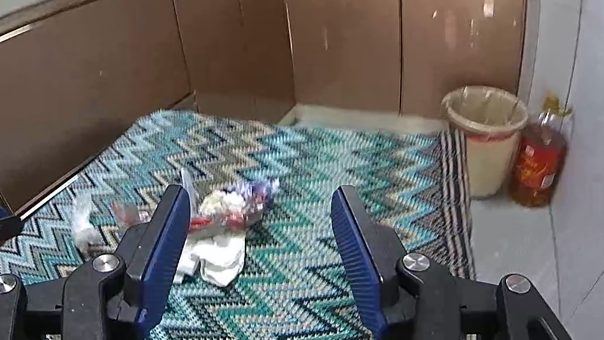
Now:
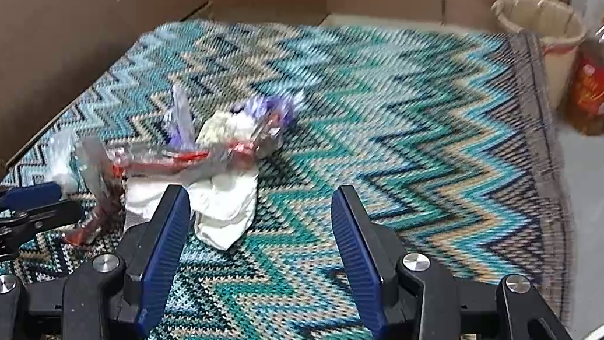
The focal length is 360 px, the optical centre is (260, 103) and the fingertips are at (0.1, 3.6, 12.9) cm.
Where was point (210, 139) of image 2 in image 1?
[210, 210]
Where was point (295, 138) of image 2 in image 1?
[272, 212]
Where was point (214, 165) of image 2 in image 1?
[215, 229]
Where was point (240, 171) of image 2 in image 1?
[232, 233]
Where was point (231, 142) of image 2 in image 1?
[227, 213]
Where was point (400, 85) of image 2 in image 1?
[350, 175]
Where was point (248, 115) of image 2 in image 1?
[238, 195]
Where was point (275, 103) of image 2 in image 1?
[257, 187]
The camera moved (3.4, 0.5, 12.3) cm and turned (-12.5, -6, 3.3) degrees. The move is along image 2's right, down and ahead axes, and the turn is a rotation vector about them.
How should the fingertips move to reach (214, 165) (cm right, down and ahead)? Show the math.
Same point in image 1: (215, 229)
Lens distortion: small
With the camera's turn undone = (215, 229) rotated by (12.5, 6, -3.3) degrees = (259, 146)
Disparity in x = 259 - 214 = 45 px
Pixels from centre = 259 - 260 = -1 px
Depth = (focal length * move right - pixels from centre * move ahead) / disparity = (360 * 3.4 - (-1) * 12.3) / 45 = (1224 - (-12.3)) / 45 = 1236.3 / 45 = 27.5 cm
Right of the camera = (x - centre x) * depth / focal length = (214 - 260) * 27.5 / 360 = -3.5 cm
Down from the camera = (y - centre y) * depth / focal length = (165 - 103) * 27.5 / 360 = 4.7 cm
Offset = (right, down, depth) - fingertips = (-3.5, 4.7, 27.5) - (0.1, 3.6, 12.9) = (-3.6, 1.1, 14.6) cm
Between the fingers? no
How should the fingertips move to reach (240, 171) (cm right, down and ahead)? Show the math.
Same point in image 1: (232, 233)
Lens distortion: small
With the camera's turn undone = (232, 233) rotated by (12.5, 6, -3.3) degrees = (275, 150)
Disparity in x = 275 - 240 = 35 px
Pixels from centre = 275 - 260 = 15 px
Depth = (focal length * move right - pixels from centre * move ahead) / disparity = (360 * 3.4 - 15 * 12.3) / 35 = (1224 - 184.5) / 35 = 1039.5 / 35 = 29.7 cm
Right of the camera = (x - centre x) * depth / focal length = (240 - 260) * 29.7 / 360 = -1.6 cm
Down from the camera = (y - centre y) * depth / focal length = (171 - 103) * 29.7 / 360 = 5.6 cm
Offset = (right, down, depth) - fingertips = (-1.6, 5.6, 29.7) - (0.1, 3.6, 12.9) = (-1.7, 2.0, 16.8) cm
Between the fingers? no
